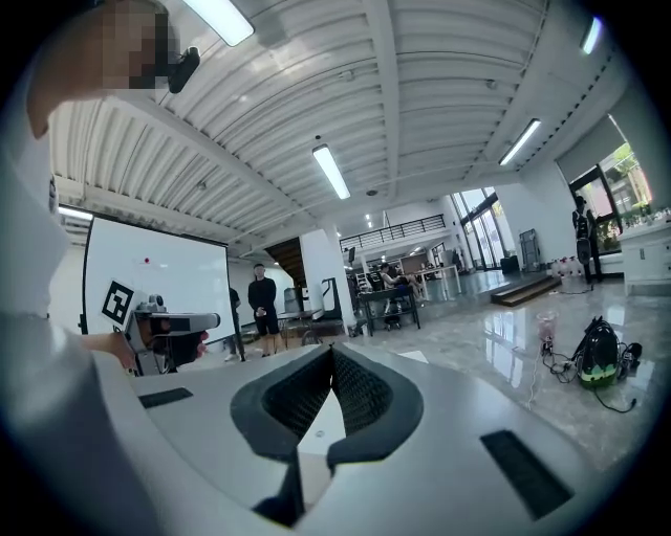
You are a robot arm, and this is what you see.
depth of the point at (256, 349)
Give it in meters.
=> 3.278 meters
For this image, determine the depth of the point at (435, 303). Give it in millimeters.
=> 3200 millimeters
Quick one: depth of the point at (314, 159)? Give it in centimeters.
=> 200.2 centimeters
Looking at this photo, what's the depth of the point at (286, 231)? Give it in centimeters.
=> 411.7 centimeters
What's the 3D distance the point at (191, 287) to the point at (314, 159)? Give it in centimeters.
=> 214.8 centimeters
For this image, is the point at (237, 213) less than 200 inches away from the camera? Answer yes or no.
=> yes
